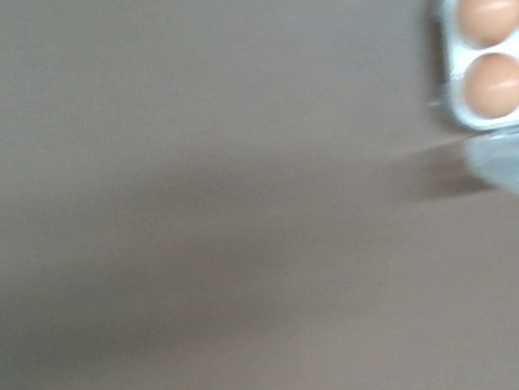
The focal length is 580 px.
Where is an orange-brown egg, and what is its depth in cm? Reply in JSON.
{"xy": [495, 78], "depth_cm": 37.0}
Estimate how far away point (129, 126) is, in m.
0.41
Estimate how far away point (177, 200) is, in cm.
42.9
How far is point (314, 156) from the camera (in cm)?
42.3
